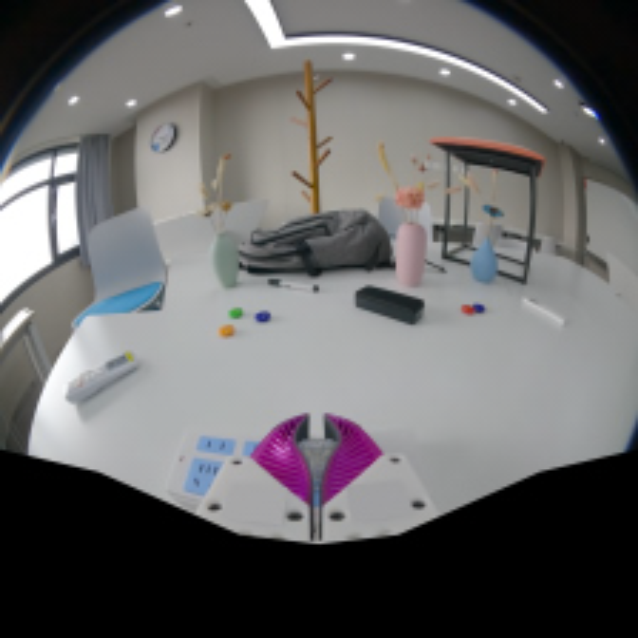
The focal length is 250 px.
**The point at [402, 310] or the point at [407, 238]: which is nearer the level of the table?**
The point at [402, 310]

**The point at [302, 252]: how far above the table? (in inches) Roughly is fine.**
Approximately 3 inches

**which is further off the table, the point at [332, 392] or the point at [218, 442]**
The point at [218, 442]

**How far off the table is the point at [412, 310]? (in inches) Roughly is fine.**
Approximately 1 inch

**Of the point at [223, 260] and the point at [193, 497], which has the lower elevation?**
The point at [193, 497]

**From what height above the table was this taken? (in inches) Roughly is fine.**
Approximately 9 inches

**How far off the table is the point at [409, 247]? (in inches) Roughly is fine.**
Approximately 4 inches

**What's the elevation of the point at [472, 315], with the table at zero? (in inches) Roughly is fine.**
Approximately 0 inches

